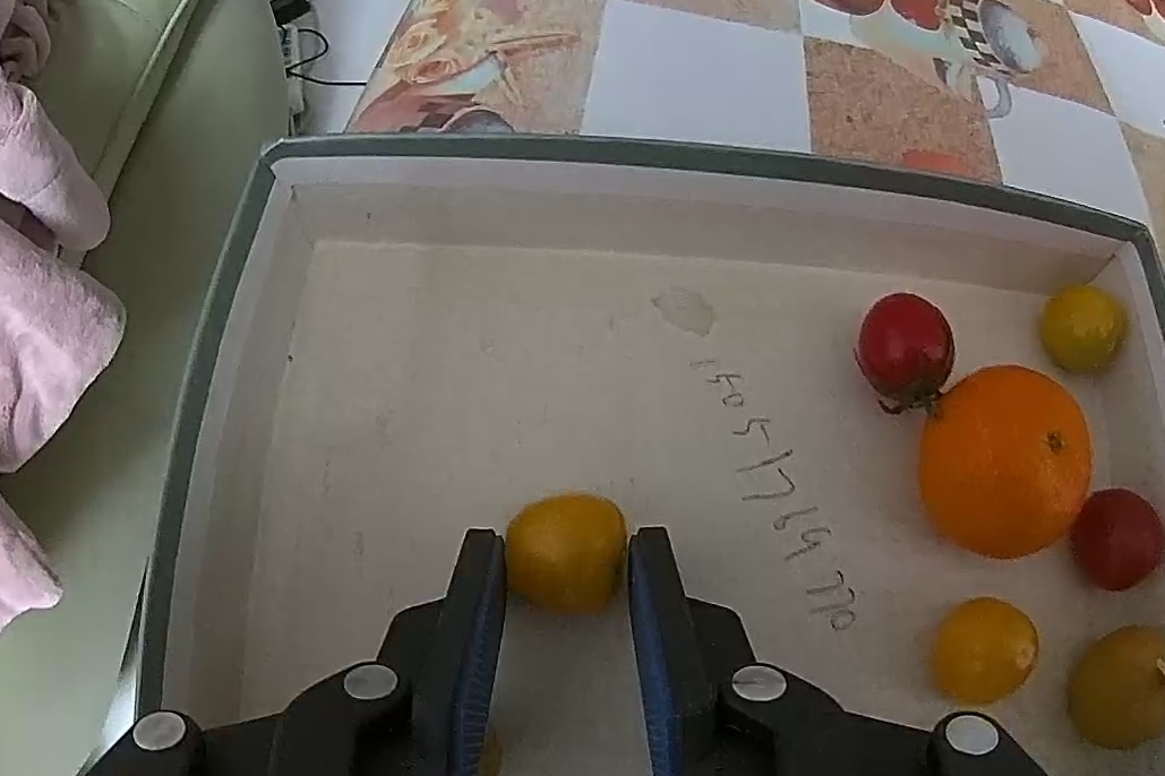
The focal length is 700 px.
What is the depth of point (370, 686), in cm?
7.7
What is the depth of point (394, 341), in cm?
14.8
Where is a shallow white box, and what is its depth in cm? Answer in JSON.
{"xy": [1161, 322], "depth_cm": 12.1}
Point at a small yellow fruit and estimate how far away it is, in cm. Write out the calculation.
Position in the image: (565, 551)
Edge pixels: (566, 492), (566, 614)
Span in pixels = 614 − 492 = 122 px
True span ≈ 2.1 cm
Depth = focal length × true span ÷ span in pixels = 700 × 2.1 ÷ 122 = 12.0 cm
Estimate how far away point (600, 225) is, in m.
0.15
